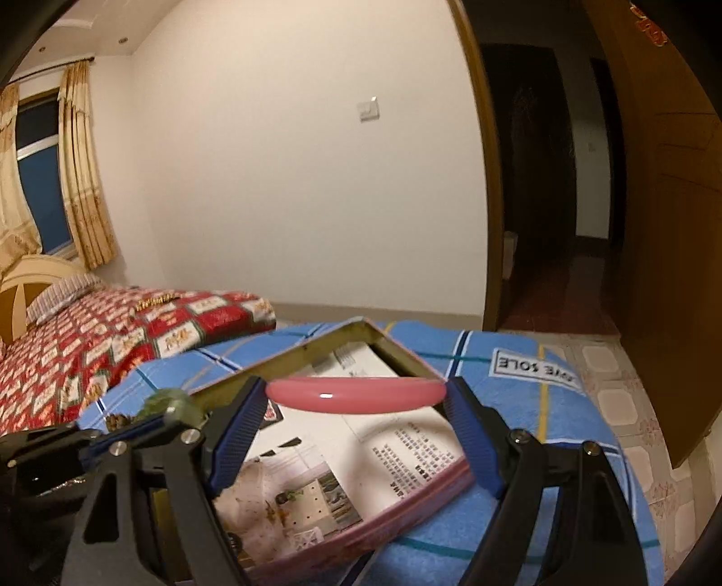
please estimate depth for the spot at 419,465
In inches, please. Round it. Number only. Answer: 6
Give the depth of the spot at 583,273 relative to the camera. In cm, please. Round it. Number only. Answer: 164
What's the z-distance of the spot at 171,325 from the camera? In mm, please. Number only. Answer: 423
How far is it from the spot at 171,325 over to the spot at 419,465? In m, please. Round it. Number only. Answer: 0.46
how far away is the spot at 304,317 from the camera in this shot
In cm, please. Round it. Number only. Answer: 157
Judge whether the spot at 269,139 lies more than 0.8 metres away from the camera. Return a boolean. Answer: True
